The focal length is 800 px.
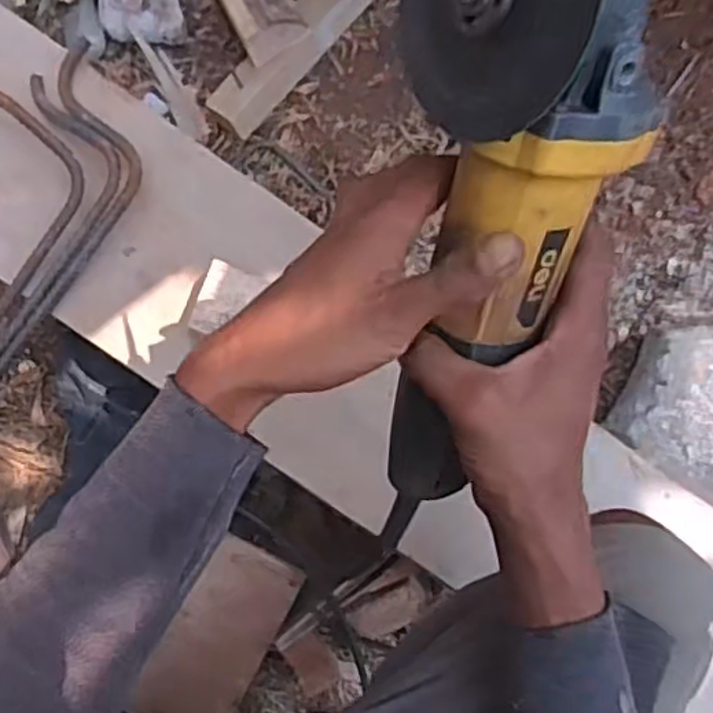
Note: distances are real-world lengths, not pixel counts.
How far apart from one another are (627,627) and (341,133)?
53.5cm

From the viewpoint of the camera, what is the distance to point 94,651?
33.0 cm

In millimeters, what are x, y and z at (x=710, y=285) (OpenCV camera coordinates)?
(355, -67, 894)

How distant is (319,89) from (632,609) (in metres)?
0.549

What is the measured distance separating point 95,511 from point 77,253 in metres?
0.328

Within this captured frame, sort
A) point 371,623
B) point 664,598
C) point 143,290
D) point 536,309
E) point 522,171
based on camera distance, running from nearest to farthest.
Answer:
1. point 522,171
2. point 536,309
3. point 664,598
4. point 143,290
5. point 371,623

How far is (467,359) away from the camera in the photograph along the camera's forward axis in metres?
0.384

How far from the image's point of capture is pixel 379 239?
13.80 inches

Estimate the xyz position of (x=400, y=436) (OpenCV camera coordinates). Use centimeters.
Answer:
(2.2, 4.5, 43.7)

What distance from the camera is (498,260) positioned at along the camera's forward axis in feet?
1.042

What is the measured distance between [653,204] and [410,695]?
0.601 meters

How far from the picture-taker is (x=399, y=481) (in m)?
0.446

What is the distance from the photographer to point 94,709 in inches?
13.51

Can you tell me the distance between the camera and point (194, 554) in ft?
1.264

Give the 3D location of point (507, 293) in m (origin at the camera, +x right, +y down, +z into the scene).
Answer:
(0.064, -0.026, 0.369)

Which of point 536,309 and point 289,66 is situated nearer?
point 536,309

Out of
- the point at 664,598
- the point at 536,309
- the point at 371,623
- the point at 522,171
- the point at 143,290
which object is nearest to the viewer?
the point at 522,171

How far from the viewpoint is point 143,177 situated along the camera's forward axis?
64.4 centimetres

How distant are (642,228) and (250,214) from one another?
43.2 cm

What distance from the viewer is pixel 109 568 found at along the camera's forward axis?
1.076 ft

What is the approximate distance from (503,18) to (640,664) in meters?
0.330

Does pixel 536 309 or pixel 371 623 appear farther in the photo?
pixel 371 623
